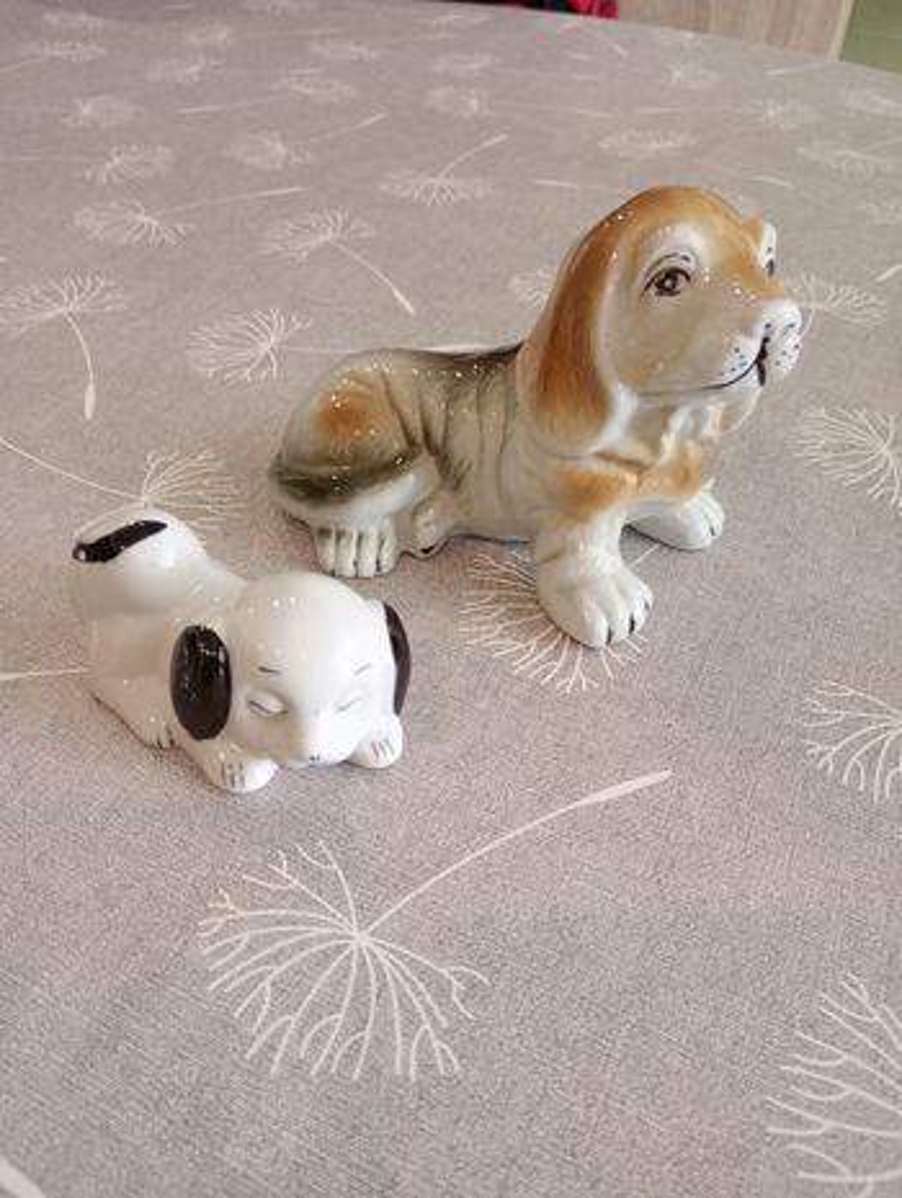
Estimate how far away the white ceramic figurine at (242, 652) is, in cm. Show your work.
Endpoints: (73, 601), (402, 731)
Actual span ≈ 9.3 cm
Apparent span = sqrt((402 - 73)^2 + (731 - 601)^2) = 354 px
Focal length ≈ 970 px
Depth = focal length * actual span / apparent span = 970 * 9.3 / 354 = 25.5 cm
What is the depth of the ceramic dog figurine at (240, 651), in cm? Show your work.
Endpoints: (74, 604), (402, 732)
Actual span ≈ 9.2 cm
Apparent span = sqrt((402 - 74)^2 + (732 - 604)^2) = 352 px
Depth = focal length * actual span / apparent span = 970 * 9.2 / 352 = 25.4 cm
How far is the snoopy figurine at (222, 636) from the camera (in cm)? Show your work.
Endpoints: (72, 598), (403, 728)
Actual span ≈ 9.3 cm
Apparent span = sqrt((403 - 72)^2 + (728 - 598)^2) = 356 px
Depth = focal length * actual span / apparent span = 970 * 9.3 / 356 = 25.3 cm
